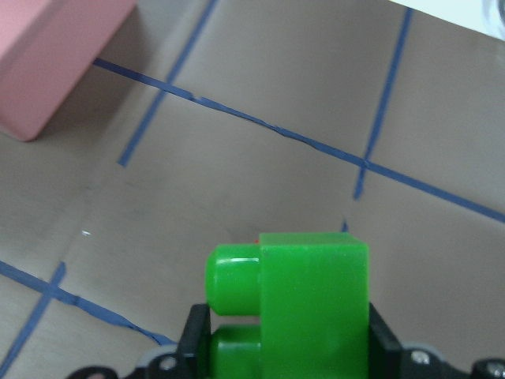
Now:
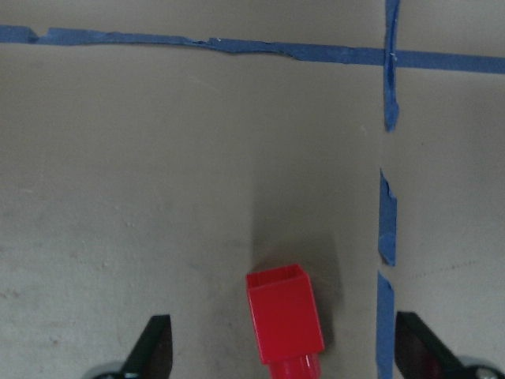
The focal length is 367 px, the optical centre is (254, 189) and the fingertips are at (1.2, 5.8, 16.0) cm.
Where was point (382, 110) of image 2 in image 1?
[353, 188]
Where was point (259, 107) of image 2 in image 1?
[290, 166]
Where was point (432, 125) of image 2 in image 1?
[379, 205]
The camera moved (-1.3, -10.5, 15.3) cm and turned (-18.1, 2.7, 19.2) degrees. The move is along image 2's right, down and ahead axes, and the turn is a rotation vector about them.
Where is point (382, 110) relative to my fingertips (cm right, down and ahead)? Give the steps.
Same point in image 1: (353, 188)
Lens distortion: small
With the camera's turn undone = (353, 188) rotated by (18.1, -2.7, -19.2) degrees = (315, 38)
Parallax in y = 38 - 110 = -72 px
Pixels from centre = 38 - 189 = -151 px
Depth = (focal length * move down - pixels from centre * move ahead) / parallax = (367 * (-10.5) - (-151) * 15.3) / (-72) = (-3853.5 - (-2310.3)) / (-72) = -1543.2 / (-72) = 21.4 cm
Right of the camera = (x - centre x) * depth / focal length = (382 - 254) * 21.4 / 367 = 7.5 cm
Down from the camera = (y - centre y) * depth / focal length = (110 - 189) * 21.4 / 367 = -4.6 cm
From the fingertips = (right, down, depth) - fingertips = (7.5, -4.6, 21.4) - (1.2, 5.8, 16.0) = (6.3, -10.4, 5.4) cm
Between the fingers? no
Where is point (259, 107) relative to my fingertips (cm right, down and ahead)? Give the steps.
Same point in image 1: (290, 166)
Lens distortion: small
With the camera's turn undone = (290, 166) rotated by (18.1, -2.7, -19.2) degrees = (244, 37)
Parallax in y = 37 - 107 = -70 px
Pixels from centre = 37 - 189 = -152 px
Depth = (focal length * move down - pixels from centre * move ahead) / parallax = (367 * (-10.5) - (-152) * 15.3) / (-70) = (-3853.5 - (-2325.6)) / (-70) = -1527.9 / (-70) = 21.8 cm
Right of the camera = (x - centre x) * depth / focal length = (259 - 254) * 21.8 / 367 = 0.3 cm
Down from the camera = (y - centre y) * depth / focal length = (107 - 189) * 21.8 / 367 = -4.9 cm
From the fingertips = (right, down, depth) - fingertips = (0.3, -4.9, 21.8) - (1.2, 5.8, 16.0) = (-0.9, -10.7, 5.8) cm
Between the fingers? no
